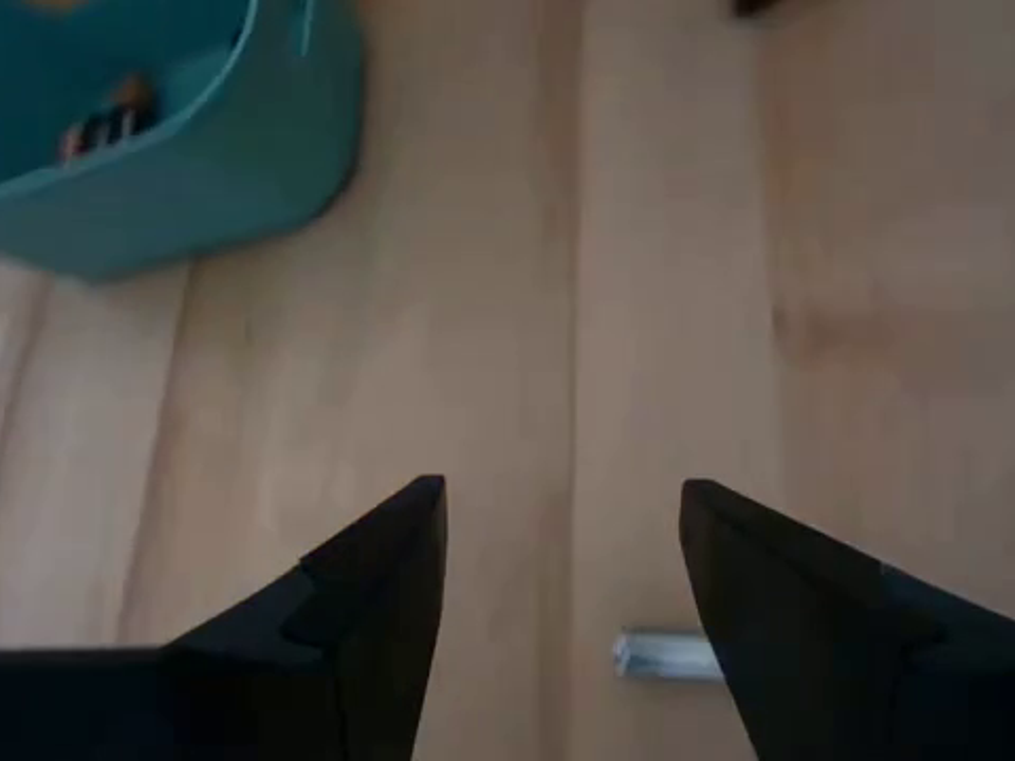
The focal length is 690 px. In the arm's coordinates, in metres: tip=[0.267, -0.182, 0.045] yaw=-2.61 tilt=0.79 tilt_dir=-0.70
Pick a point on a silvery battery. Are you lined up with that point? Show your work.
Silvery battery: pixel (667, 656)
Spot straight below the gripper: (619, 555)
Error right in the image ≈ 0.008 m
Error up in the image ≈ -0.021 m
Image right, in the arm's axes = (cos(yaw), sin(yaw)) = (cos(-2.61), sin(-2.61)) = (-0.862, -0.507)
Image up, in the arm's axes = (-sin(yaw), cos(yaw)) = (0.507, -0.862)
Move = error right * image right + error up * image up = 0.008 * (-0.862, -0.507) + (-0.021) * (0.507, -0.862) = (-0.018, 0.014) m
Target = tip + move = (0.267, -0.182) + (-0.018, 0.014) = (0.249, -0.168) m
Distance to move = sqrt((-0.018)^2 + 0.014^2) = 0.023 m
Lined up (within 0.02 m)? 0.023 >= 0.02, so no
